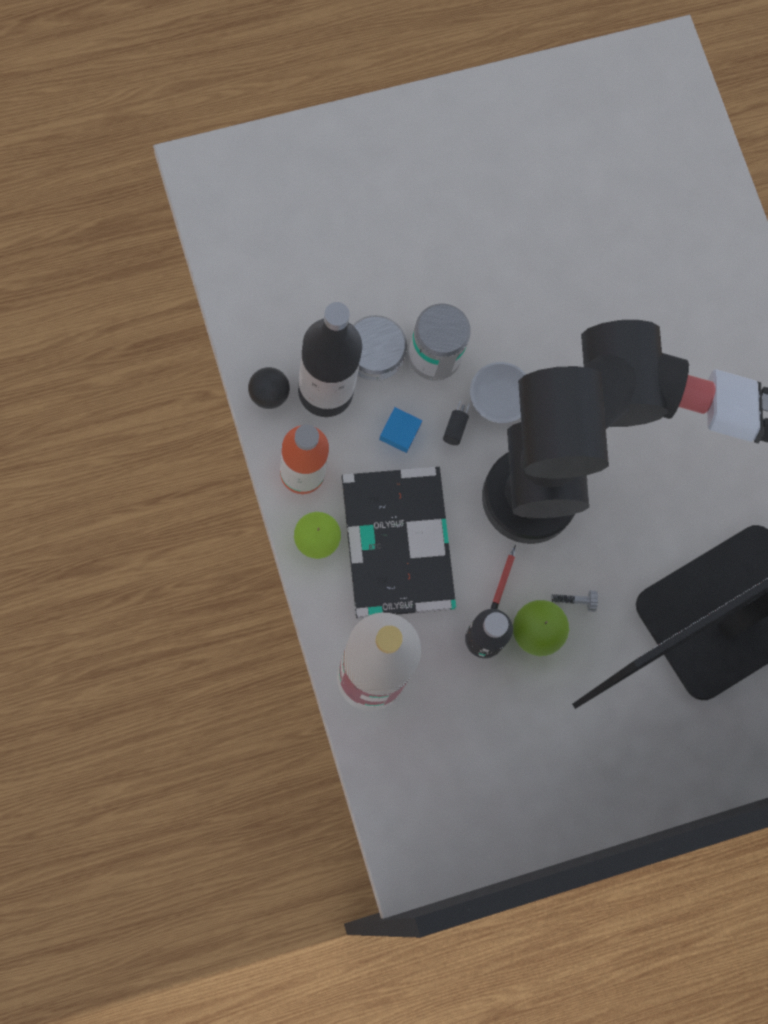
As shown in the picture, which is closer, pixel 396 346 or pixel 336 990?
pixel 396 346

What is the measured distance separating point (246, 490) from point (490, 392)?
82.2 centimetres

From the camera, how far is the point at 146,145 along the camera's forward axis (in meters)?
3.207

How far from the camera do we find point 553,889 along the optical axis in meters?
1.689

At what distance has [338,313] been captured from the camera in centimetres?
204.8

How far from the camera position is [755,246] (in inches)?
96.07

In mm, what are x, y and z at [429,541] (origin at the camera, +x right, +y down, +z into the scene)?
(61, 39, 2286)

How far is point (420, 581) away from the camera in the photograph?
2272mm

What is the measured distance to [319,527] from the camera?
2.234 metres

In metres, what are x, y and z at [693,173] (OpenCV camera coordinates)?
(0.445, -0.486, 2.460)

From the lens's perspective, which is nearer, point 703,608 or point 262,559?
point 703,608

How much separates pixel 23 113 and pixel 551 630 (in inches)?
63.19

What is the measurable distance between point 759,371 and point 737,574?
29.7 centimetres

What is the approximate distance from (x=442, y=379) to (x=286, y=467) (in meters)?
0.279

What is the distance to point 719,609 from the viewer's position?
181.3 centimetres

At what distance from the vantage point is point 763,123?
3318 mm
